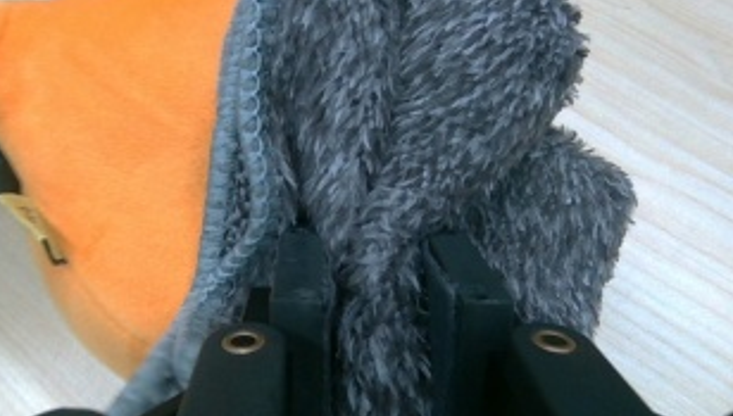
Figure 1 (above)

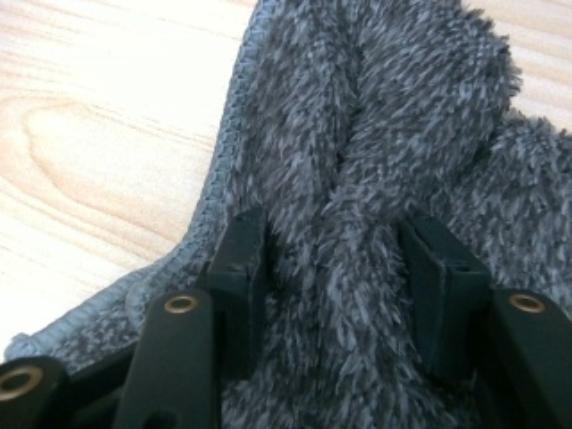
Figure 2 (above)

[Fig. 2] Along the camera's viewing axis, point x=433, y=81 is 3.4 in out.
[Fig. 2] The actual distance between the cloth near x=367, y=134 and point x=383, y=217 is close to 0.8 in.
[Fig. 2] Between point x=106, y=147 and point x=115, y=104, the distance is 0.6 in.
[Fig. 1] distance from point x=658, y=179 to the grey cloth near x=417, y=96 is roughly 6.8 in
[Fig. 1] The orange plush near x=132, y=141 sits 3.6 in from the camera.
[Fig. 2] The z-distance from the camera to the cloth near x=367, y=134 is 3.4 in.
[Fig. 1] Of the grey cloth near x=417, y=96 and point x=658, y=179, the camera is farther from point x=658, y=179.
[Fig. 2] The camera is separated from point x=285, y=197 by 3.4 in.
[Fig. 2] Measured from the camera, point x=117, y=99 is 5.2 in away.
